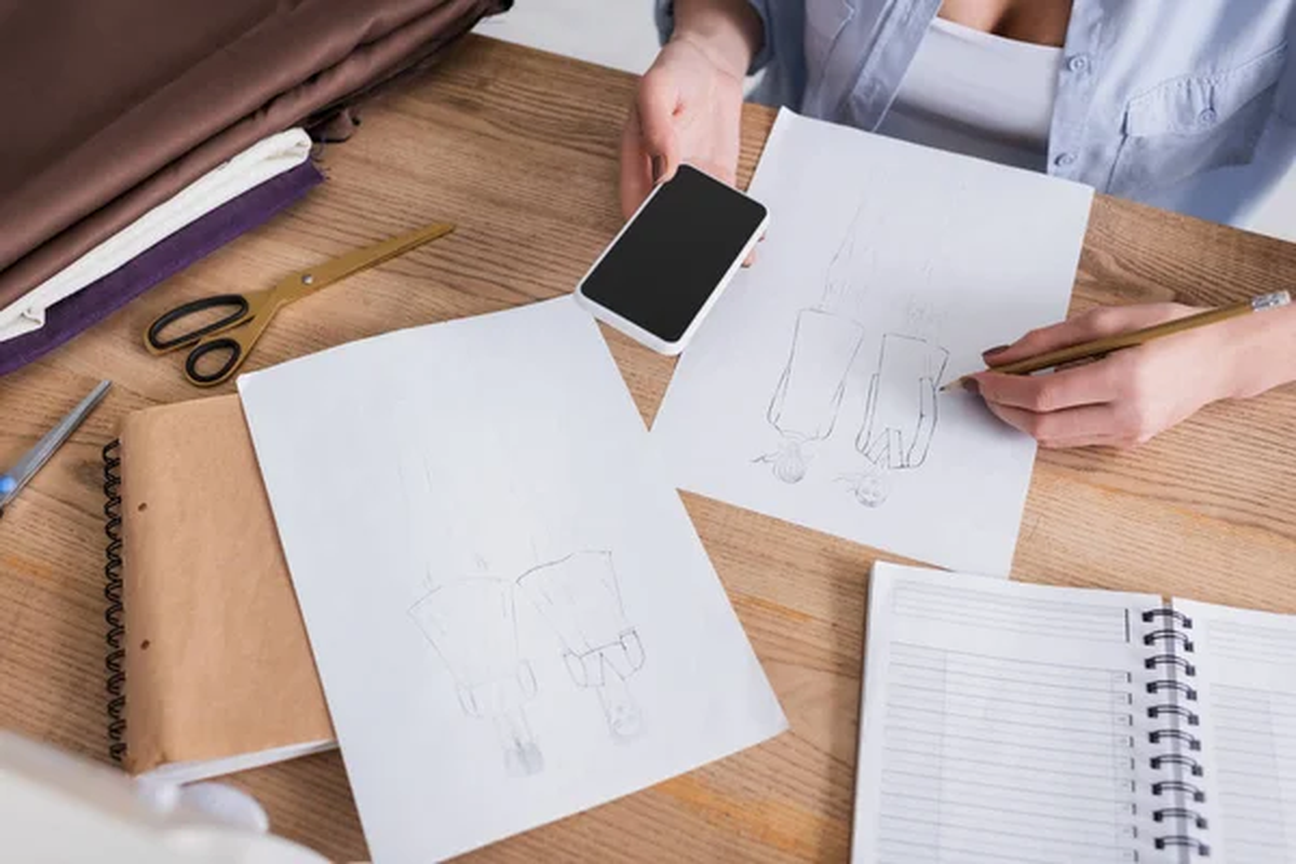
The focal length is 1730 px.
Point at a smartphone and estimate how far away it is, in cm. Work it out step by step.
Location: (672, 260)
Edges: (614, 327), (737, 191)
Apparent size = √((737 − 614)² + (327 − 191)²) = 183 px
Real size ≈ 11.0 cm
Distance = focal length × real size ÷ apparent size = 1730 × 11.0 ÷ 183 = 104.0 cm
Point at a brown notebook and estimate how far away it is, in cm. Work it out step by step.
Location: (201, 603)
Edges: (176, 405), (227, 772)
Apparent size = √((227 − 176)² + (772 − 405)²) = 371 px
Real size ≈ 20.4 cm
Distance = focal length × real size ÷ apparent size = 1730 × 20.4 ÷ 371 = 95.1 cm
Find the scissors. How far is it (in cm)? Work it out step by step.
Location: (264, 307)
Edges: (154, 355), (450, 223)
Apparent size = √((450 − 154)² + (355 − 223)²) = 324 px
Real size ≈ 20.0 cm
Distance = focal length × real size ÷ apparent size = 1730 × 20.0 ÷ 324 = 106.8 cm
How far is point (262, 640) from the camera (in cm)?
94.6
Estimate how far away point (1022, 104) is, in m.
1.22
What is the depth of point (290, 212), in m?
1.12
